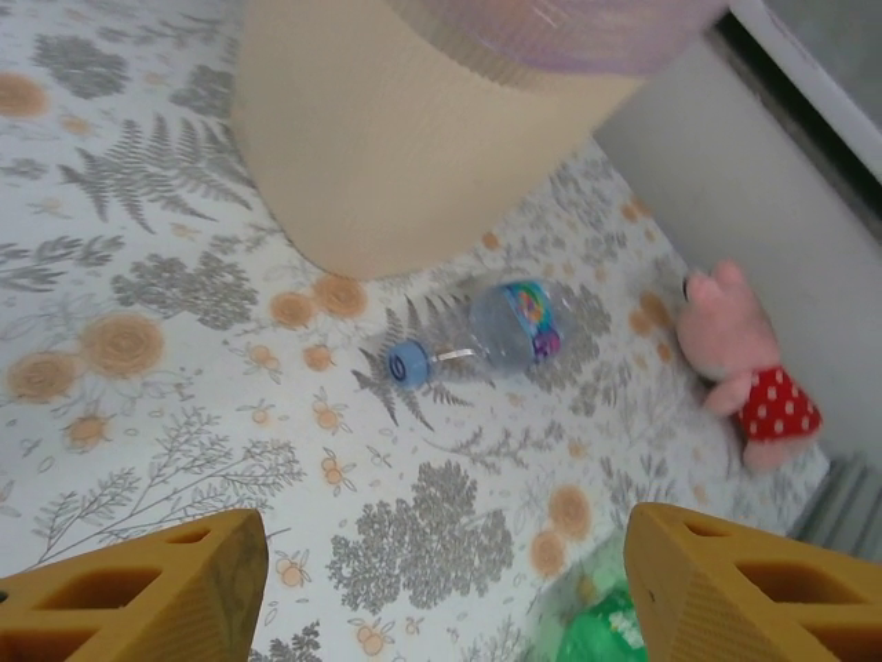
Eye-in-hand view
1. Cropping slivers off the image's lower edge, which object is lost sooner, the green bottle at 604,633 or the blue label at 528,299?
the green bottle
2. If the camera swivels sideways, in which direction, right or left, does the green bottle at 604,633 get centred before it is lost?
right
